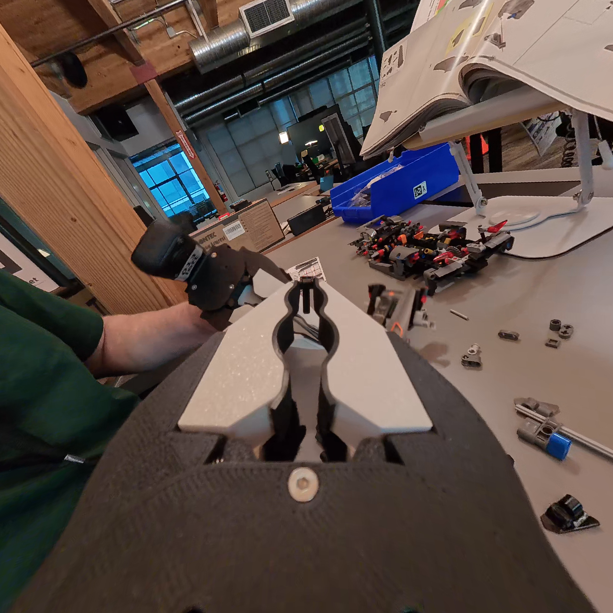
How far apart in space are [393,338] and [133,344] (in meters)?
0.428

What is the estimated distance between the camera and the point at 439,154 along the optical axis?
62.6 centimetres

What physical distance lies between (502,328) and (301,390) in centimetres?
21.9

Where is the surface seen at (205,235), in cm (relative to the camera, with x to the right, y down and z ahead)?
(-30.7, -21.7, 78.4)

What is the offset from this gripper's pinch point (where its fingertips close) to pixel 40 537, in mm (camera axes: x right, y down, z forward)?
(-216, 202, 56)

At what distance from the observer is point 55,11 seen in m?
2.950

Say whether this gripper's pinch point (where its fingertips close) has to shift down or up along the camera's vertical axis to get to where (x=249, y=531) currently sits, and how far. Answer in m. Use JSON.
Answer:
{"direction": "down", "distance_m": 0.053}

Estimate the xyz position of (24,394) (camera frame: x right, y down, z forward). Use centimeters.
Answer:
(-27.3, 8.6, 24.9)

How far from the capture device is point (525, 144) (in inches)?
113.35

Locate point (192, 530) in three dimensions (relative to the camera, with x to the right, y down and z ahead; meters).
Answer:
(-0.019, 0.038, 0.043)

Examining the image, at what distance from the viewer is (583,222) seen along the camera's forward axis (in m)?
0.336

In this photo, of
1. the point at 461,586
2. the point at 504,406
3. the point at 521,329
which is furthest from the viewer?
the point at 521,329

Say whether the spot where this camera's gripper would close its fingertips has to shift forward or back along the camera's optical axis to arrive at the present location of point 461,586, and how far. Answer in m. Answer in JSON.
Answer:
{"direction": "back", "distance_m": 0.114}

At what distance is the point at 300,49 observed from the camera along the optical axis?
4.925 m

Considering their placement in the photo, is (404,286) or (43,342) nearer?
(43,342)

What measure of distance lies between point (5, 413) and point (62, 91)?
228.56 inches

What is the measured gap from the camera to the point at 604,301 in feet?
0.778

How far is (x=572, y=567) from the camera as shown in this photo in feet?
0.417

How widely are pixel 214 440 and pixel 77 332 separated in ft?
1.354

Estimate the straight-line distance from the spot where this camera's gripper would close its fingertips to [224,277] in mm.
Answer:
147

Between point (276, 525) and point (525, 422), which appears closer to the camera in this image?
point (276, 525)

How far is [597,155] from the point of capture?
170.8 cm

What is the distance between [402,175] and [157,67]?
17.850 ft

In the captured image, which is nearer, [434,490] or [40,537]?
[434,490]

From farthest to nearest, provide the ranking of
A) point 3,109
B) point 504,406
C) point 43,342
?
point 3,109
point 43,342
point 504,406

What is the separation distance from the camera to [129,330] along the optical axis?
1.302 feet

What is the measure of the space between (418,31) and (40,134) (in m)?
0.778
